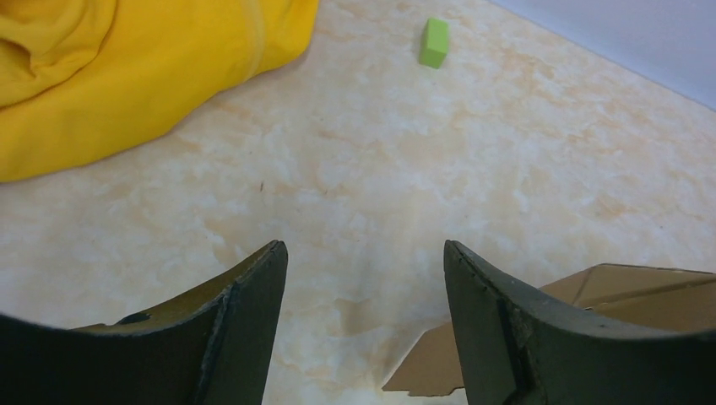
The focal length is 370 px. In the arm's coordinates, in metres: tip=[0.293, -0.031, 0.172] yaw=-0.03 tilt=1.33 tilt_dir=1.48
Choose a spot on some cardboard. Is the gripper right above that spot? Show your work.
Cardboard: at (662, 299)
Where the gripper would land: (313, 312)
Error right in the image ≈ 0.121 m
Error up in the image ≈ -0.018 m (measured in the arm's xy plane; from this camera angle, the point appears above the landing spot)
Image right, in the arm's axes = (cos(yaw), sin(yaw)) = (cos(-0.03), sin(-0.03)) = (1.000, -0.030)
Image up, in the arm's axes = (-sin(yaw), cos(yaw)) = (0.030, 1.000)
Move = error right × image right + error up × image up = 0.121 × (1.000, -0.030) + (-0.018) × (0.030, 1.000) = (0.120, -0.022) m
Target = tip + move = (0.293, -0.031) + (0.120, -0.022) = (0.413, -0.053) m
Length of the move = √(0.120² + (-0.022)²) = 0.122 m
Lined up (within 0.02 m)? 0.122 ≥ 0.02, so no
